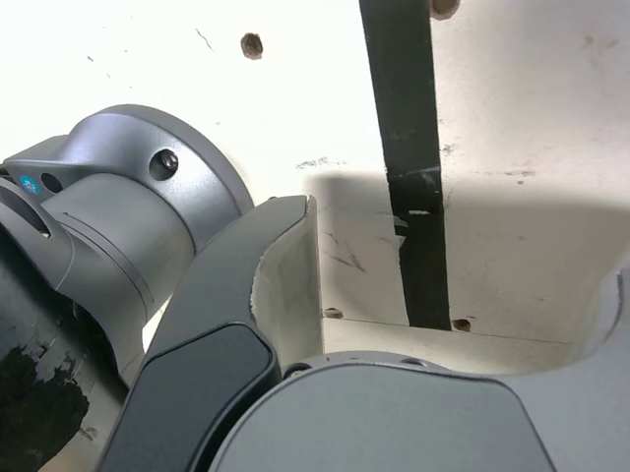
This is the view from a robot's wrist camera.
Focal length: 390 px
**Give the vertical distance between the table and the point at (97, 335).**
Around 7.9 cm

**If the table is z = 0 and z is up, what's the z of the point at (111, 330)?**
Around 7.7 cm

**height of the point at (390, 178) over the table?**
Around 0.0 cm

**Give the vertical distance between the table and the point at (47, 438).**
Around 11.0 cm

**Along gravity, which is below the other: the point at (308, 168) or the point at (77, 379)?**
The point at (308, 168)

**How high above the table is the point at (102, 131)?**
Around 1.5 cm

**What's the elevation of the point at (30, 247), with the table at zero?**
Around 8.1 cm

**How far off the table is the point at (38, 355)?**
Around 9.7 cm

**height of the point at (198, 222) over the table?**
Around 1.9 cm

